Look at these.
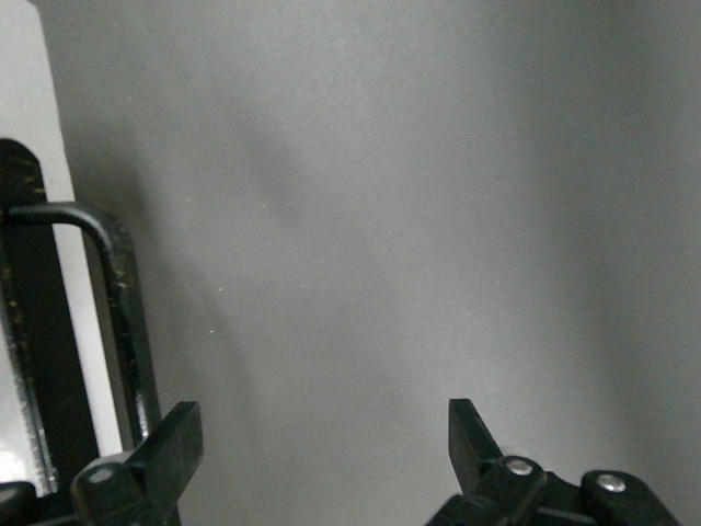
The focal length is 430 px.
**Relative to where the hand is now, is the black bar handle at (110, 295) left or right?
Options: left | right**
left

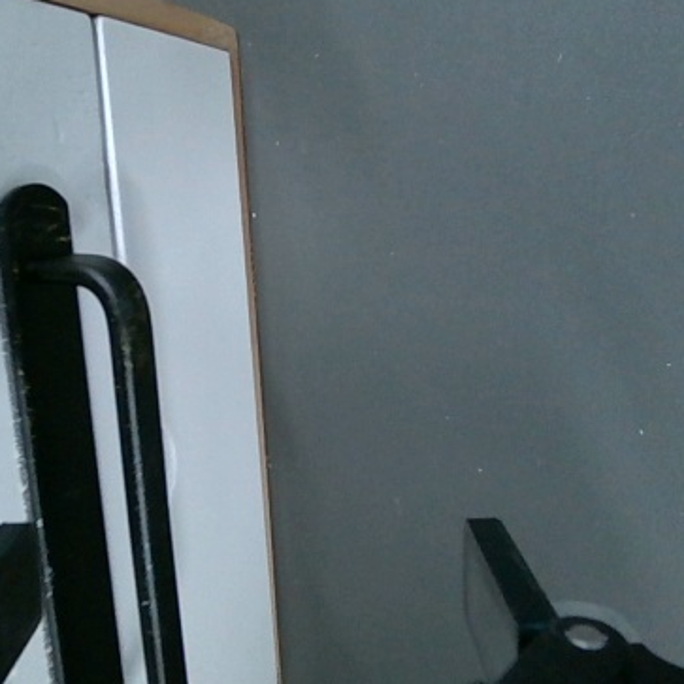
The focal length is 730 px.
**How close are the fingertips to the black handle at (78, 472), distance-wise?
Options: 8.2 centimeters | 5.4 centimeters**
8.2 centimeters

